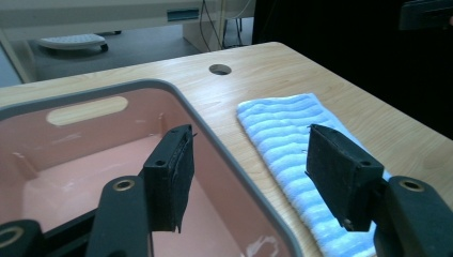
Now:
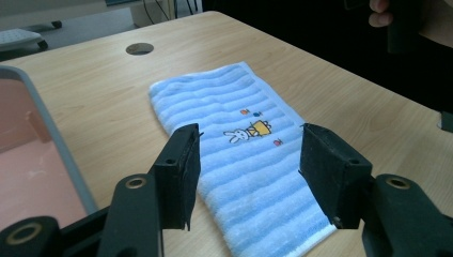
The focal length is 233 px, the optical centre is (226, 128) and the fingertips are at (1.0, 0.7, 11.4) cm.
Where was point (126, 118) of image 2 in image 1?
[218, 127]
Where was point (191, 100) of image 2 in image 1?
[273, 120]
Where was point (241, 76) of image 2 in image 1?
[311, 105]
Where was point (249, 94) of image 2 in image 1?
[318, 122]
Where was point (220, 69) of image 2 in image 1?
[293, 97]
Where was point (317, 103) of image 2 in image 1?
[376, 136]
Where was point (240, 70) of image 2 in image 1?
[310, 100]
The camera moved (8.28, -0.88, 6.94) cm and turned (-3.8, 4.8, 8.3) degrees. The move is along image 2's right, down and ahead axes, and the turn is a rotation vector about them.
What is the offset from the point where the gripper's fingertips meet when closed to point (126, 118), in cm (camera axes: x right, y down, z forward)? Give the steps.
Match in image 1: (218, 127)
Lens distortion: small
With the camera's turn undone = (218, 127) rotated by (3.8, -4.8, -8.3) degrees = (197, 114)
Shift in x = 197 - 126 = 71 px
Pixels from centre = 197 - 226 = -29 px
Depth = (focal length · move right - pixels from centre · move ahead) / shift = (233 · 8.28 - (-29) · 6.94) / 71 = (1929.24 - (-201.26)) / 71 = 2130.5 / 71 = 30.0 cm
Right of the camera = (x - centre x) · depth / focal length = (126 - 226) · 30.0 / 233 = -12.9 cm
Down from the camera = (y - centre y) · depth / focal length = (118 - 128) · 30.0 / 233 = -1.3 cm
From the fingertips = (right, down, depth) - fingertips = (-12.9, -1.3, 30.0) - (1.0, 0.7, 11.4) = (-13.9, -2.0, 18.6) cm
Is that point where the fingertips would close? no
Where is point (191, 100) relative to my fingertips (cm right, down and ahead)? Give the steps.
Match in image 1: (273, 120)
Lens distortion: small
With the camera's turn undone = (273, 120) rotated by (3.8, -4.8, -8.3) degrees = (250, 99)
Shift in x = 250 - 191 = 59 px
Pixels from centre = 250 - 226 = 24 px
Depth = (focal length · move right - pixels from centre · move ahead) / shift = (233 · 8.28 - 24 · 6.94) / 59 = (1929.24 - 166.56) / 59 = 1762.68 / 59 = 29.9 cm
Right of the camera = (x - centre x) · depth / focal length = (191 - 226) · 29.9 / 233 = -4.5 cm
Down from the camera = (y - centre y) · depth / focal length = (100 - 128) · 29.9 / 233 = -3.6 cm
From the fingertips = (right, down, depth) - fingertips = (-4.5, -3.6, 29.9) - (1.0, 0.7, 11.4) = (-5.5, -4.3, 18.5) cm
Is that point where the fingertips would close? no
